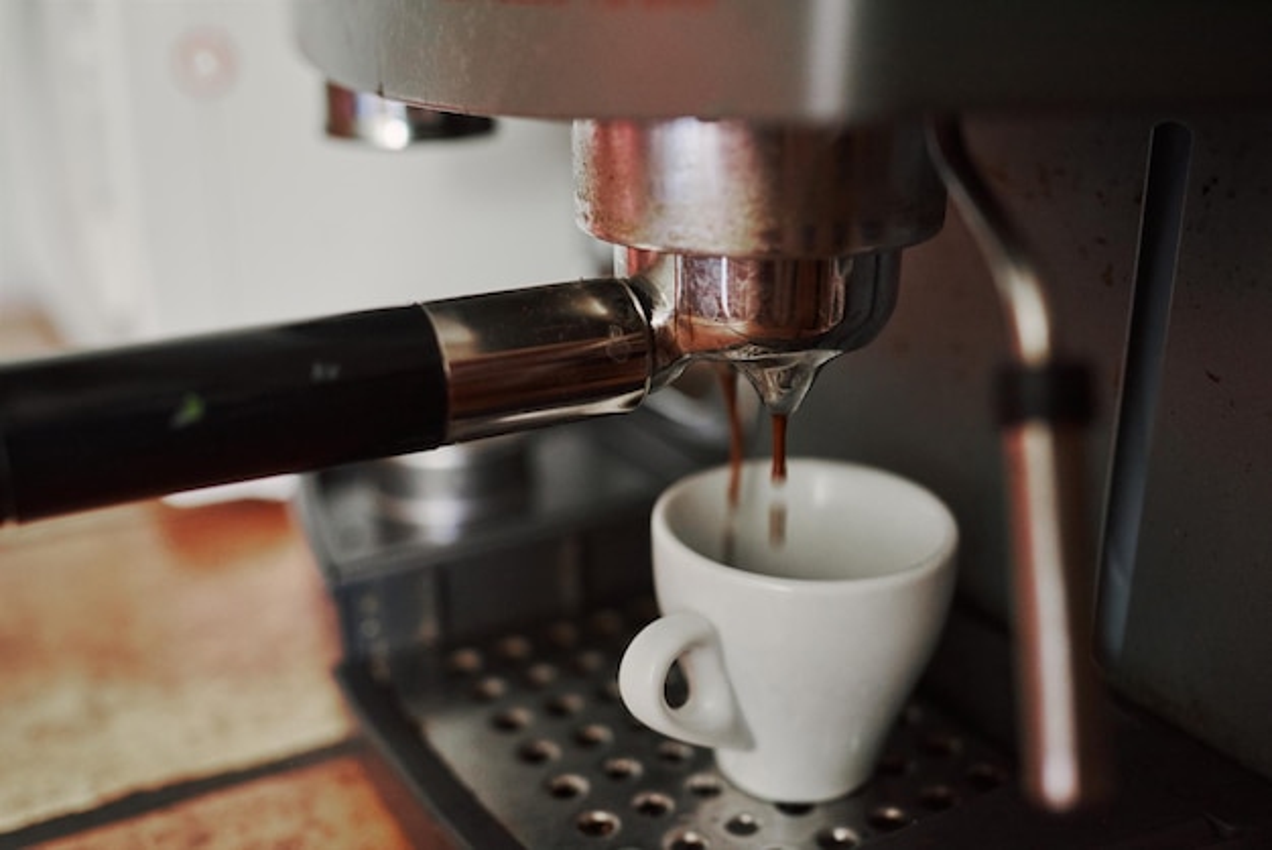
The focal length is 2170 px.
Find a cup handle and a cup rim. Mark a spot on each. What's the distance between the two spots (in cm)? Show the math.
Cup handle: pixel (702, 676), depth ≈ 47.0 cm
Cup rim: pixel (813, 582), depth ≈ 45.5 cm
Offset across the image ≈ 3.1 cm
Depth offset = 47.0 − 45.5 = 1.5 cm
Distance = √(offset across the image² + depth offset²) = √(3.1² + 1.5²) = 3.4 cm
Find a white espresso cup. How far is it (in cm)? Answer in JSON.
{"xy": [793, 619], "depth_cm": 45.6}
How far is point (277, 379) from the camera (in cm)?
38.6
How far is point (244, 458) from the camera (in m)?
0.387
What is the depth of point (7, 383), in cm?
37.2
